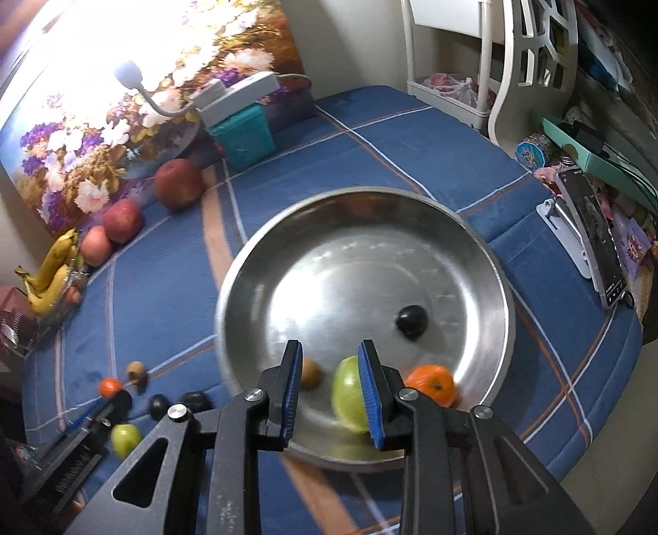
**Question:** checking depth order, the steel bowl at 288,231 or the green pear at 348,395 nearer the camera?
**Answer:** the green pear

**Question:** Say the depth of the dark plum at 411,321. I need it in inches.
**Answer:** 7 in

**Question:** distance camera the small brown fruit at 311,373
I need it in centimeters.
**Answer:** 18 cm

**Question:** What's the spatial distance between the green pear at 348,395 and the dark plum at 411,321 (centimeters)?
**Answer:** 7 cm

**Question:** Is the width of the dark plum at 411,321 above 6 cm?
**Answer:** no

